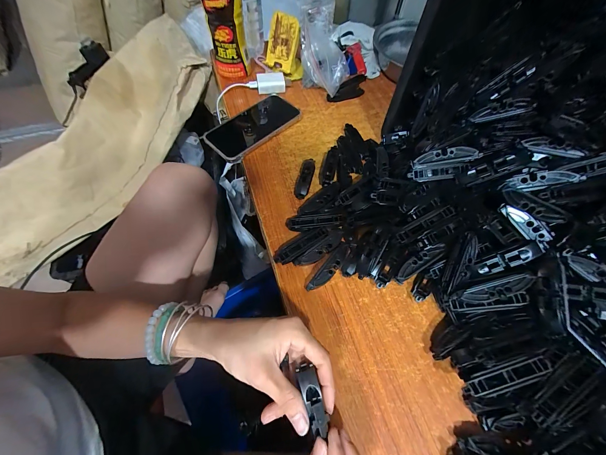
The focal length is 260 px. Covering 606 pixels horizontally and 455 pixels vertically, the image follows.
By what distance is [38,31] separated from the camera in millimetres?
1002

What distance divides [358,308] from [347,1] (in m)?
1.627

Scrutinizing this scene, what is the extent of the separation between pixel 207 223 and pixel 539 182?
42.5 centimetres

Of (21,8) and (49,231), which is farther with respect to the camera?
(21,8)

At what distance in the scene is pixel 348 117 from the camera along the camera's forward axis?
0.489 metres

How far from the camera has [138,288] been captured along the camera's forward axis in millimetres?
345

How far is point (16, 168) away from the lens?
597 mm

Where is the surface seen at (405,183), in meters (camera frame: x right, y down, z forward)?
(0.137, -0.058, 0.342)

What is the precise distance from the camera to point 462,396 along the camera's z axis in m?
0.273

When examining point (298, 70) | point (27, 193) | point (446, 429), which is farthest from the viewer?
point (27, 193)

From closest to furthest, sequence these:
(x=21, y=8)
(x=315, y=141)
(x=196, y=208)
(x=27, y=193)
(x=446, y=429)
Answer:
(x=446, y=429) < (x=196, y=208) < (x=315, y=141) < (x=27, y=193) < (x=21, y=8)

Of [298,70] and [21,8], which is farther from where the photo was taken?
[21,8]

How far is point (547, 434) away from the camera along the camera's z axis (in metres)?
0.239

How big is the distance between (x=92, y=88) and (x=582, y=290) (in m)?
0.968

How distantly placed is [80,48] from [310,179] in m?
1.204

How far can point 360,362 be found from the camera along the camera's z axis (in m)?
0.288

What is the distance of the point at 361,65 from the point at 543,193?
0.424 m

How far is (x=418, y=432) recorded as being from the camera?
10.17 inches

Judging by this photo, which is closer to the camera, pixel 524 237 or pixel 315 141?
pixel 524 237

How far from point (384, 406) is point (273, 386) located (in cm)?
13.9

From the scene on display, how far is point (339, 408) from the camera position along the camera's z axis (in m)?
0.267

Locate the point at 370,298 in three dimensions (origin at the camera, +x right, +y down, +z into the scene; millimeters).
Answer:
(86, 89, 323)

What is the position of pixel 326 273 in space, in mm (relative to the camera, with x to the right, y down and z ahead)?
(29, 57, 324)
